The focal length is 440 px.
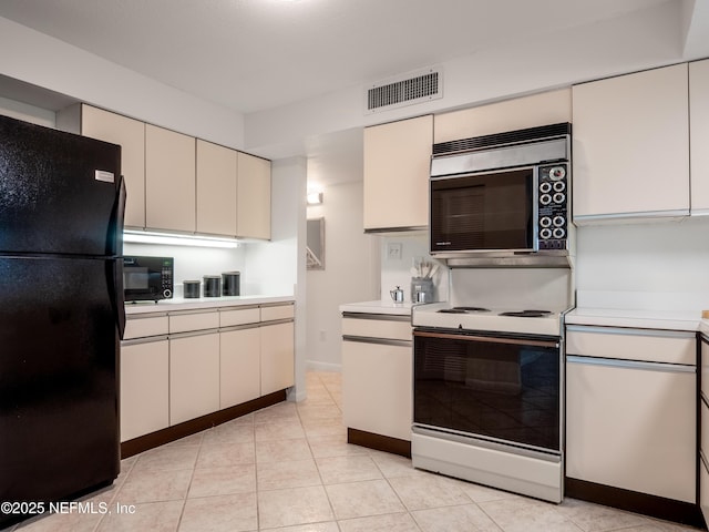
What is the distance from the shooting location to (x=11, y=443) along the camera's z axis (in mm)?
1879

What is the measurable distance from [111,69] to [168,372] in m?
1.94

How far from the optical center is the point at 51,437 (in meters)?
2.01

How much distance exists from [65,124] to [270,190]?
168 cm

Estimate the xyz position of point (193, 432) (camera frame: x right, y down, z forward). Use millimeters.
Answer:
(-1111, 1149, 3059)

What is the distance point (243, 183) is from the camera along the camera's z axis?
148 inches

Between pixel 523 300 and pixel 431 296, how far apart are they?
24.0 inches

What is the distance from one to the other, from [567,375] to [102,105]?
3045mm

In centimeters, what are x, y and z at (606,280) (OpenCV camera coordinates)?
(144, 9, 254)

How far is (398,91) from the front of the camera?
2918 millimetres

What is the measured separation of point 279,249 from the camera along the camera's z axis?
4004 millimetres

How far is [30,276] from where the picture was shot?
6.42 feet

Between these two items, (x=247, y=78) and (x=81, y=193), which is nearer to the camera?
(x=81, y=193)

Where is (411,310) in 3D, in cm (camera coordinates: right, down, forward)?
(34, 27, 262)

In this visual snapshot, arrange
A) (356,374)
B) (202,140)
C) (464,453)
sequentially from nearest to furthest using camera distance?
(464,453) → (356,374) → (202,140)

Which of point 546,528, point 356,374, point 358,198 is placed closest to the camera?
point 546,528

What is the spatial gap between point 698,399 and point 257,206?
324 cm

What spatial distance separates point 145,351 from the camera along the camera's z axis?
2.72 metres

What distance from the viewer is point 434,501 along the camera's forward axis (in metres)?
2.15

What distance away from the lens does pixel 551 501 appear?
84.1 inches

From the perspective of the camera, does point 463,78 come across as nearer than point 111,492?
No

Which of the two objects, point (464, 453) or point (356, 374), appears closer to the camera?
point (464, 453)

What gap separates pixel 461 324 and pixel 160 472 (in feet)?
6.08
